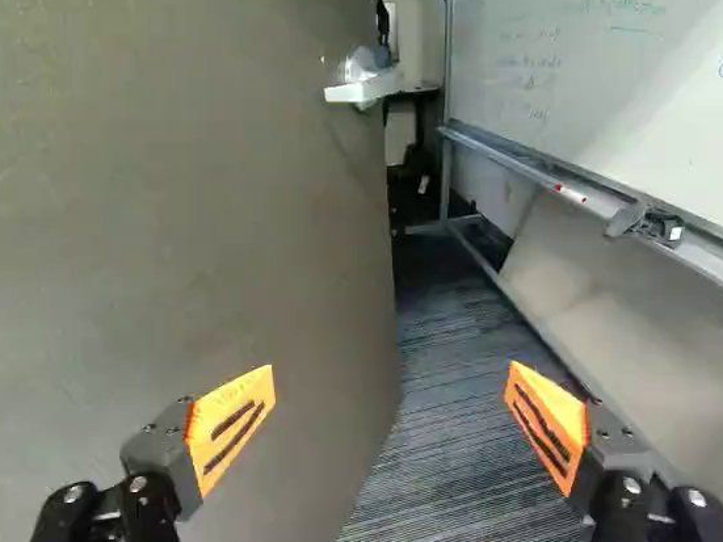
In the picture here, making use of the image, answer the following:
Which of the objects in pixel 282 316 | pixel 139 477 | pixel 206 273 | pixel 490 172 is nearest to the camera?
pixel 139 477

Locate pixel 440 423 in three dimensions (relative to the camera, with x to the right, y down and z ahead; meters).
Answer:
(0.271, 0.527, 1.022)

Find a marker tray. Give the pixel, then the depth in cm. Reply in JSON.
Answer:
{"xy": [581, 196], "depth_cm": 83.6}

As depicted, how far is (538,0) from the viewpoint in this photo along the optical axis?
96.1 cm

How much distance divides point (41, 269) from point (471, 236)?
2019mm

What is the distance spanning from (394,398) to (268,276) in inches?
31.53

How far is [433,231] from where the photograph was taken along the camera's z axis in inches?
85.81

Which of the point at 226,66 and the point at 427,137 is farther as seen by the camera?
the point at 427,137

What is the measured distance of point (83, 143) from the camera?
20.5 centimetres

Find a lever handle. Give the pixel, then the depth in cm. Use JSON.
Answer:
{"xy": [360, 88], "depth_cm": 42.3}

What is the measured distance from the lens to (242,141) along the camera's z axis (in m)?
0.313

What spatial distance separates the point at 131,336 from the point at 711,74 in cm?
96.3

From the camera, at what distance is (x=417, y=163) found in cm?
291.5

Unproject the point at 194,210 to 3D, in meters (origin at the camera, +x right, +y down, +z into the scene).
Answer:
(-0.139, -0.049, 0.278)

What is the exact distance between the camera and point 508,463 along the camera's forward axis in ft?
2.900

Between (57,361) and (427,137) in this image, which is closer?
(57,361)

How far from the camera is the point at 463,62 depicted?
1470mm

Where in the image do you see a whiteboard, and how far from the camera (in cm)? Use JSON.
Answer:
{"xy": [606, 63], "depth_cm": 76.4}

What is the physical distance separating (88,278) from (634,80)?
1.030 m

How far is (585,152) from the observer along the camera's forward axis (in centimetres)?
86.2
